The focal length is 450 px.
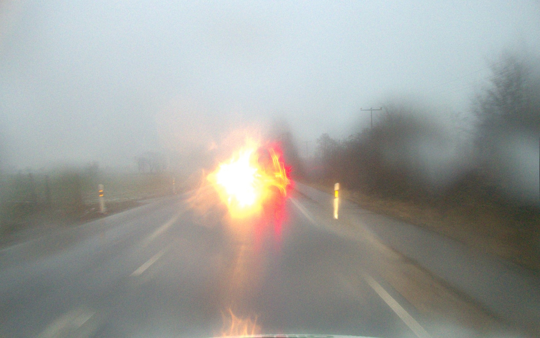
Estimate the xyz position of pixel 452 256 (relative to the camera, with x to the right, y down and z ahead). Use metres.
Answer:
(3.52, 1.70, 8.96)

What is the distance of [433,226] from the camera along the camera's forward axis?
13.6 metres

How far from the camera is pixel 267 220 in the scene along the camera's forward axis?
2417cm

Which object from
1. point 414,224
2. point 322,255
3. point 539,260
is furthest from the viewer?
point 414,224

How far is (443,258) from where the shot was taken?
8778mm

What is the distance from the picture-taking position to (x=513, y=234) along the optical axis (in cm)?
1105

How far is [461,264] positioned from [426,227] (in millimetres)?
5742

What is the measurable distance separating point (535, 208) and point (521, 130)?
25.4ft

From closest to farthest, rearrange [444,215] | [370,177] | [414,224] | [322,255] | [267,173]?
[322,255] < [414,224] < [444,215] < [267,173] < [370,177]

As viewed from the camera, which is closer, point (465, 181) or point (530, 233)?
point (530, 233)

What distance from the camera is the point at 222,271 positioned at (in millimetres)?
6737

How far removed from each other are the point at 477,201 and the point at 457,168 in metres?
4.61

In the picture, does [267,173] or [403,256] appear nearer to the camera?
[403,256]

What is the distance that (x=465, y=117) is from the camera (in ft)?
55.3

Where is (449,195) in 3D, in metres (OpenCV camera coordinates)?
(6.50, 1.01, 16.85)

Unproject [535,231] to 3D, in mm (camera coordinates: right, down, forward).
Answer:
(6039, 1445, 10500)

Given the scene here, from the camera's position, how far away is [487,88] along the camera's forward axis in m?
18.5

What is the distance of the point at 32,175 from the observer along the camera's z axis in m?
26.0

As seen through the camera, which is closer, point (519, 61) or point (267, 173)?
point (519, 61)

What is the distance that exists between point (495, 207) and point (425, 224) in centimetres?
206

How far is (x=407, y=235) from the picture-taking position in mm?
11943

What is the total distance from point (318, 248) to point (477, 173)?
289 inches

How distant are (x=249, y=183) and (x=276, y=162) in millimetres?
1821
